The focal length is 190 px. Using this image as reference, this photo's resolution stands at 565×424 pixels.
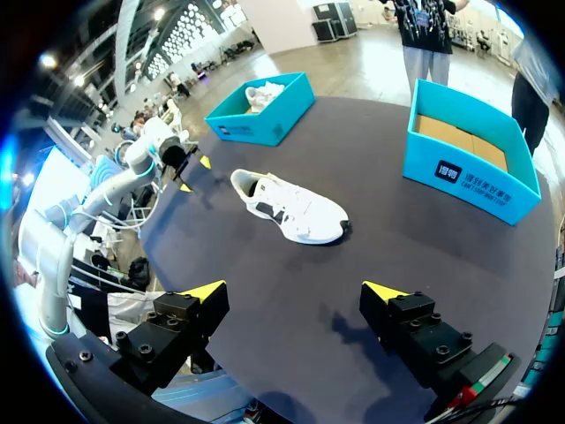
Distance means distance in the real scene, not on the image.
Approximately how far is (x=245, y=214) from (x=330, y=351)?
0.408 metres

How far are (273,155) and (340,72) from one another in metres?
2.802

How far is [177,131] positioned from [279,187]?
2631mm

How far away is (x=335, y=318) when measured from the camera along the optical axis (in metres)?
0.320

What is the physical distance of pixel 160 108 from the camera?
14.356 ft

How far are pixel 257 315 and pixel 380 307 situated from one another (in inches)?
14.36

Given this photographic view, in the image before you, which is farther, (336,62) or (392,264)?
(336,62)

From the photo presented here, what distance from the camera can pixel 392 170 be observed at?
1.354ft

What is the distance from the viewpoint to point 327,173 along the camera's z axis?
1.564 ft

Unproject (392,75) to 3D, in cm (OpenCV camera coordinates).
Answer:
(144.9, -210.8, 187.4)

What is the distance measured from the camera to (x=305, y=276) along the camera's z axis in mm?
379

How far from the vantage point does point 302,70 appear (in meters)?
2.697

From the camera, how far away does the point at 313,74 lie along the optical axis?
245.8 centimetres

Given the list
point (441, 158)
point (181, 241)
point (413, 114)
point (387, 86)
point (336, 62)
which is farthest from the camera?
point (336, 62)

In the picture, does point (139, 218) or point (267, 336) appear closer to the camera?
point (267, 336)

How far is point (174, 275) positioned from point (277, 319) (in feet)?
1.358

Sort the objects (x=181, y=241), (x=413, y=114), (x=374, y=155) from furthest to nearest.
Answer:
1. (x=181, y=241)
2. (x=374, y=155)
3. (x=413, y=114)

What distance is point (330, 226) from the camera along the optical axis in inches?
13.88

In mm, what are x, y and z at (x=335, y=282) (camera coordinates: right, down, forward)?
(83, 131, 353)

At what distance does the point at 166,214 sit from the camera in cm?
69.9

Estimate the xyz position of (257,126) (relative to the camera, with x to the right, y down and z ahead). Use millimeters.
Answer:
(-121, -292, 541)

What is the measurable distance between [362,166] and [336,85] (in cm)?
240.1

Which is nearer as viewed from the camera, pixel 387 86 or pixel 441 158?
pixel 441 158
